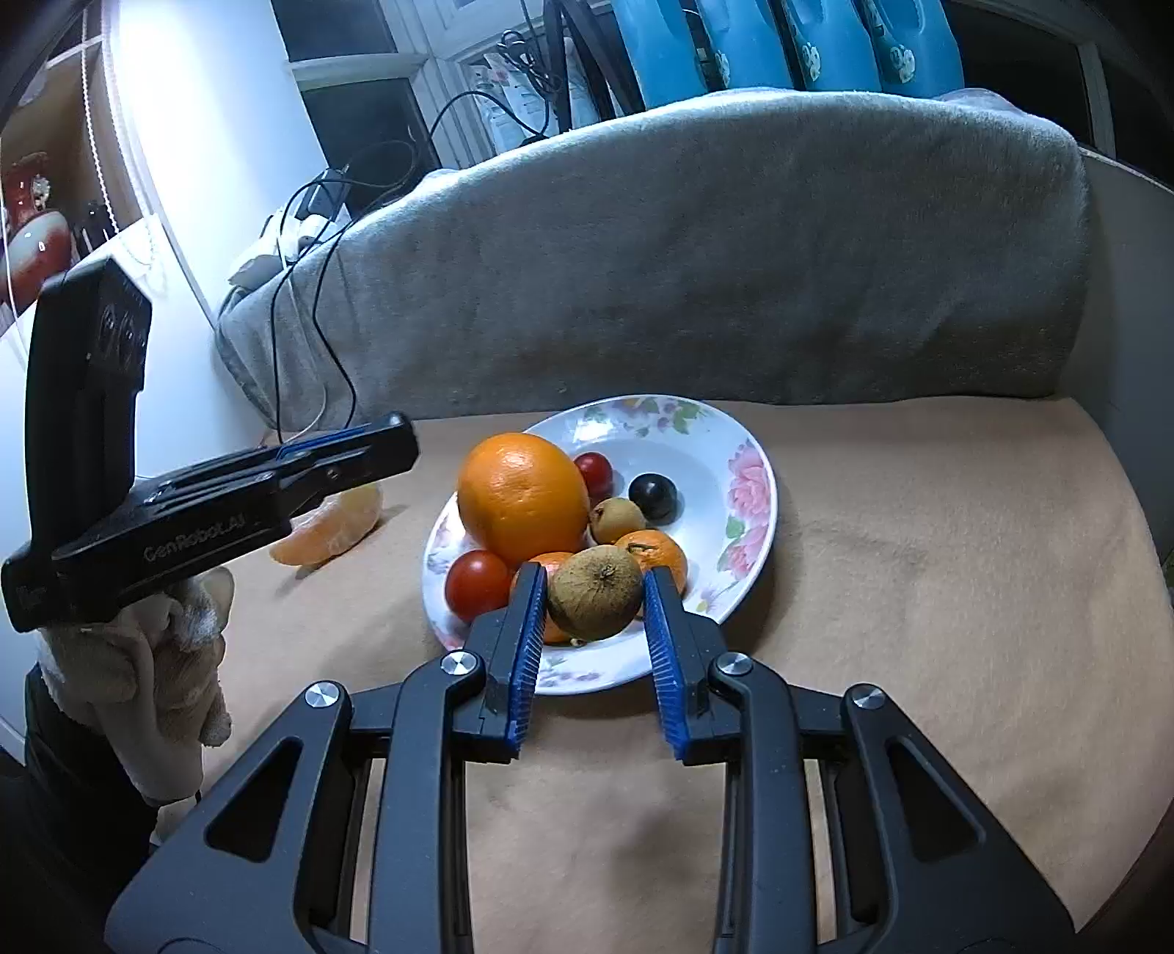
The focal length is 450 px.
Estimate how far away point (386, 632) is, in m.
0.228
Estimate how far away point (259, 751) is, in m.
0.045
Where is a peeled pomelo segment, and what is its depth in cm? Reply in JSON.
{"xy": [348, 514], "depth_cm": 28.8}
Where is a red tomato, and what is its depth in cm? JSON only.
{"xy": [478, 574], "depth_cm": 18.4}
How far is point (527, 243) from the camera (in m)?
0.250
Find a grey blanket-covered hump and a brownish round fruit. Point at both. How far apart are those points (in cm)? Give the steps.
Grey blanket-covered hump: pixel (748, 246), depth ≈ 21.1 cm
Brownish round fruit: pixel (596, 588), depth ≈ 11.2 cm
Difference across the image ≈ 16.9 cm
Depth difference = 21.1 - 11.2 = 9.9 cm
Distance = √(difference across the image² + depth difference²) = √(16.9² + 9.9²) = 19.6 cm
